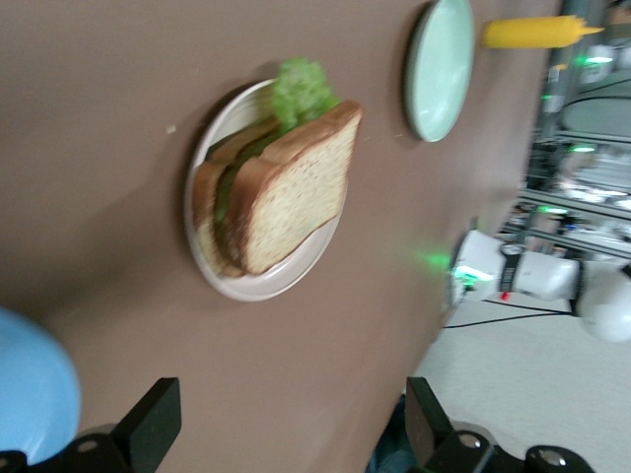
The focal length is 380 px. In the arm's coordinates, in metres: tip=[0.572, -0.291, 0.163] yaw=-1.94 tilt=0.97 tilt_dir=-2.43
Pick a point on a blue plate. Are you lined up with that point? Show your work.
Blue plate: pixel (40, 398)
Spot straight below the gripper: (103, 261)
Offset right in the picture ≈ -0.063 m
Offset up in the picture ≈ -0.063 m
Picture right, in the arm's axes = (cos(yaw), sin(yaw)) = (cos(-1.94), sin(-1.94)) = (-0.361, -0.933)
Picture up, in the arm's axes = (-sin(yaw), cos(yaw)) = (0.933, -0.361)
Move = offset right × picture right + offset up × picture up = -0.063 × (-0.361, -0.933) + (-0.063) × (0.933, -0.361) = (-0.036, 0.082) m
Target = tip + move = (0.572, -0.291) + (-0.036, 0.082) = (0.536, -0.209) m
Distance to move = √((-0.036)² + 0.082²) = 0.090 m
Lined up (within 0.02 m)? 0.090 ≥ 0.02, so no
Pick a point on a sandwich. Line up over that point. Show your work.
Sandwich: pixel (270, 182)
Spot straight below the gripper: (103, 261)
Offset right in the picture ≈ 0.082 m
Offset up in the picture ≈ 0.050 m
Picture right, in the arm's axes = (cos(yaw), sin(yaw)) = (cos(-1.94), sin(-1.94)) = (-0.361, -0.933)
Picture up, in the arm's axes = (-sin(yaw), cos(yaw)) = (0.933, -0.361)
Move = offset right × picture right + offset up × picture up = 0.082 × (-0.361, -0.933) + 0.050 × (0.933, -0.361) = (0.017, -0.095) m
Target = tip + move = (0.572, -0.291) + (0.017, -0.095) = (0.589, -0.386) m
Distance to move = √(0.017² + (-0.095)²) = 0.097 m
Already lined up (within 0.02 m)? 0.097 ≥ 0.02, so no
